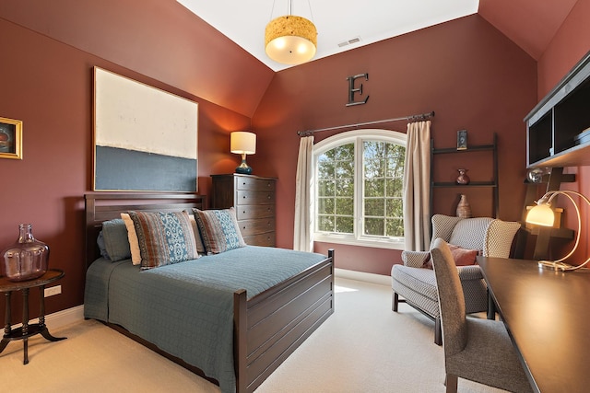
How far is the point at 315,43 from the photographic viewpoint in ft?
7.35

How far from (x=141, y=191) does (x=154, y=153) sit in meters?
0.52

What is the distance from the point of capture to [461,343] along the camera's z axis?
4.55 ft

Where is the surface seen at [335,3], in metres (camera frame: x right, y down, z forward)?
(0.45, -2.18, 3.07)

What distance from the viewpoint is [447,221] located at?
3.33 metres

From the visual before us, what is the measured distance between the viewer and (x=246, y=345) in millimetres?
1720

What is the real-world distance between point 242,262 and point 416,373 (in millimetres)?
1630

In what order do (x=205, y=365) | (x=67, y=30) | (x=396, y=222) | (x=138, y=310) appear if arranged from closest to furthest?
(x=205, y=365) → (x=138, y=310) → (x=67, y=30) → (x=396, y=222)

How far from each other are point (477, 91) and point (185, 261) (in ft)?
12.9

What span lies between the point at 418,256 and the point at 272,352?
6.22 ft

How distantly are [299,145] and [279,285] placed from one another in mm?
3021

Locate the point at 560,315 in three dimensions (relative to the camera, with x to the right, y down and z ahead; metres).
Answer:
(1.09, 0.49, 1.12)

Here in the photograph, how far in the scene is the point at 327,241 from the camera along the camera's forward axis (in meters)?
4.48

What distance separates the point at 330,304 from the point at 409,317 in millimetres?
837

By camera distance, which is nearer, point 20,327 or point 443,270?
point 443,270

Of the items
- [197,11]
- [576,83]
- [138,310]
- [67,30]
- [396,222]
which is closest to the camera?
[576,83]

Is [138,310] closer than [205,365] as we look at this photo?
No

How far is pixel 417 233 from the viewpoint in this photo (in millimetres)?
3592

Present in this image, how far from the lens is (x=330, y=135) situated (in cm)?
443

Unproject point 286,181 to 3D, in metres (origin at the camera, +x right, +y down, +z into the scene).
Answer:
(-0.15, -0.26, 4.81)

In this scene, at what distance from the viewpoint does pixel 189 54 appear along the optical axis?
11.7 ft

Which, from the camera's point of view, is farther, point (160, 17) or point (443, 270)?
point (160, 17)

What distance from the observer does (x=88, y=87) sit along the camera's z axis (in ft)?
9.30
